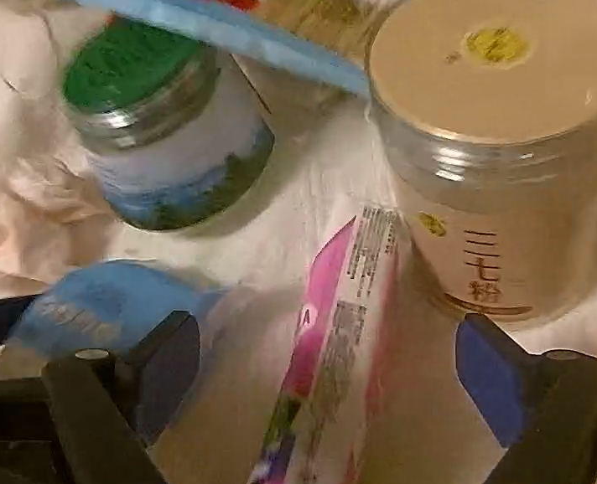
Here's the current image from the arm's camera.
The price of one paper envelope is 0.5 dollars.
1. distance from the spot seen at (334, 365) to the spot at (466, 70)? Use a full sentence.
Taking depth into account, the spot seen at (334, 365) and the spot at (466, 70) are 0.091 m apart.
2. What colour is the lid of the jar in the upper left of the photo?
The lid of that jar is green.
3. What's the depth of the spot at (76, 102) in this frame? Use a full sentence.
The depth of the spot at (76, 102) is 0.243 m.
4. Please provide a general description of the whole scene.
Two lidded jars, a long pink and white package and some blue items rest on a pale, cloth-like surface. The larger jar, on the right, bears Chinese characters. Dark gripper fingers with blue inner pads are visible at the lower left and lower right.
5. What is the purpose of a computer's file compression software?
It reduces the size of files so that they take up less storage space and can be transferred more quickly.
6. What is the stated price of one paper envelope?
0.5 dollars
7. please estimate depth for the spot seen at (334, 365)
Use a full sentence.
From where the picture was taken, the spot seen at (334, 365) is about 0.175 m away.
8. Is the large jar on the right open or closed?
It is closed.
